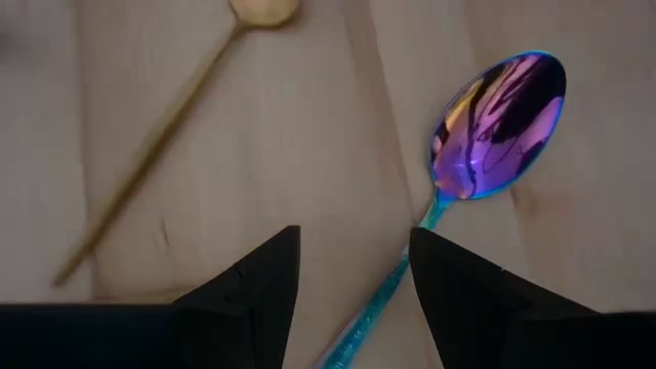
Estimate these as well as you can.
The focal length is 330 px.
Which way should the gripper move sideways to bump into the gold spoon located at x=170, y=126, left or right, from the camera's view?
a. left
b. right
a
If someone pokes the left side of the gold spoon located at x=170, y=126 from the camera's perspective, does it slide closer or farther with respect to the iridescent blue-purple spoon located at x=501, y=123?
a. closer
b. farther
a
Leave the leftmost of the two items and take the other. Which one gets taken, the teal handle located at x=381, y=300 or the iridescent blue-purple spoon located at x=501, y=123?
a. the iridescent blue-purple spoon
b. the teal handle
a
